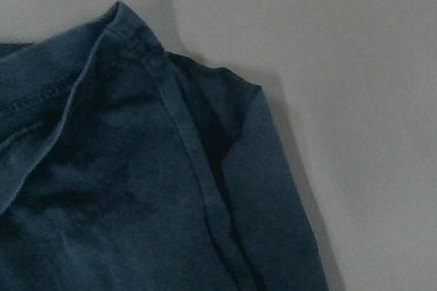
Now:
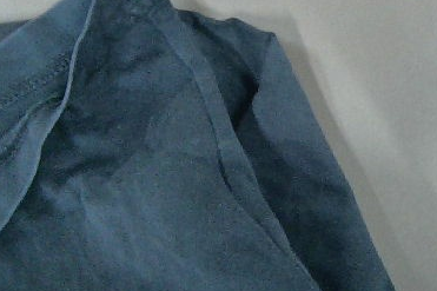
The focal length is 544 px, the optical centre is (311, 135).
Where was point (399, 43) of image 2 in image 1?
[374, 107]
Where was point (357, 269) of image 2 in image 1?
out of view
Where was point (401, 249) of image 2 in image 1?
out of view
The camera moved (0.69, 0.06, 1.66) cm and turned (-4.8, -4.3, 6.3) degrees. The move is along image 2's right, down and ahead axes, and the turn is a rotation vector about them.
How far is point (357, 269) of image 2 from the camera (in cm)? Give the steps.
In image 1: out of view, so can't triangulate
Depth by eye ≈ 18.7 cm
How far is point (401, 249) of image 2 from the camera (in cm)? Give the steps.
In image 1: out of view, so can't triangulate
Depth by eye ≈ 20.2 cm
